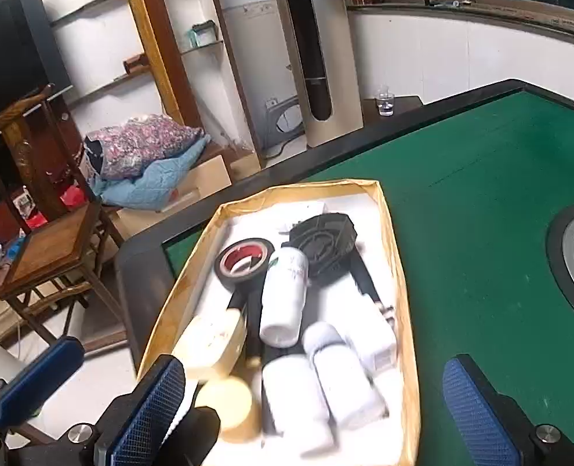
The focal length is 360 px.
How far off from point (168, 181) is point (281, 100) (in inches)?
36.15

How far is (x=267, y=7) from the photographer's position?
1.670m

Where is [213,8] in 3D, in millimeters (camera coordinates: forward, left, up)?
(1495, 376, 1119)

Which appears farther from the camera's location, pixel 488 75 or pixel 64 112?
pixel 64 112

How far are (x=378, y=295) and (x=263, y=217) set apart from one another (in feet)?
0.505

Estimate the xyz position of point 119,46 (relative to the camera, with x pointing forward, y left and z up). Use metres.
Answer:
(1.467, 0.841, 0.947)

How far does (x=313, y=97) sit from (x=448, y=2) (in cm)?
83.6

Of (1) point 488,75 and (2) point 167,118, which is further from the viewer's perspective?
(2) point 167,118

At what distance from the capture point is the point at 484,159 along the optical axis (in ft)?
1.259

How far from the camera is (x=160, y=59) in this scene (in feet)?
5.007

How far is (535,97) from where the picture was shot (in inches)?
20.78

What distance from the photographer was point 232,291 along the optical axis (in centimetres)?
28.1

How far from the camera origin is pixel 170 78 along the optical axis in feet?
5.253

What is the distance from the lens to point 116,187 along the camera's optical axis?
136.3 cm

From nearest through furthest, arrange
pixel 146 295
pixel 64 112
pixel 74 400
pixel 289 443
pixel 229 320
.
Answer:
1. pixel 289 443
2. pixel 229 320
3. pixel 146 295
4. pixel 74 400
5. pixel 64 112

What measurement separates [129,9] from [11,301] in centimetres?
140.9

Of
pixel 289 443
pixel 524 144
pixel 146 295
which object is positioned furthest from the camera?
pixel 524 144

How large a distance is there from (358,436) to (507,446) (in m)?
0.132

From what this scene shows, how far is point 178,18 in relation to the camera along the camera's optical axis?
5.009ft

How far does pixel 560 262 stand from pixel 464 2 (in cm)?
140.1

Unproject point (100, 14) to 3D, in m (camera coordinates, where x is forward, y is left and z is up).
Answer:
(1.333, 0.922, 1.091)

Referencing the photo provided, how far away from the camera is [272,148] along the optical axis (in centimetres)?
210.7

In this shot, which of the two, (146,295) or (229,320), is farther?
(146,295)
